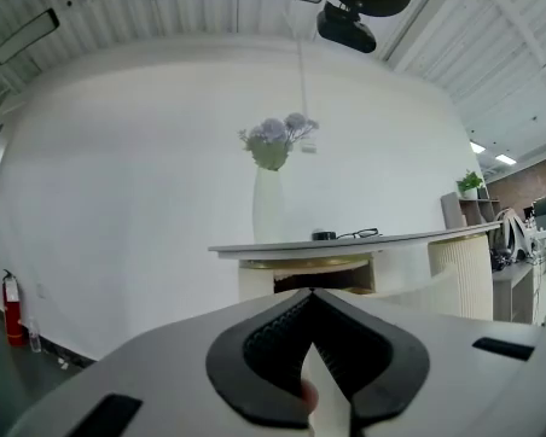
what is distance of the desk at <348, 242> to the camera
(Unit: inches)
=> 12.0 in.
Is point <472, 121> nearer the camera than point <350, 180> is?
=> No.
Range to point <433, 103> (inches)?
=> I'd estimate 46.9 in.
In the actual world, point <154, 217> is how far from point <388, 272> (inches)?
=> Roughly 52.9 in.
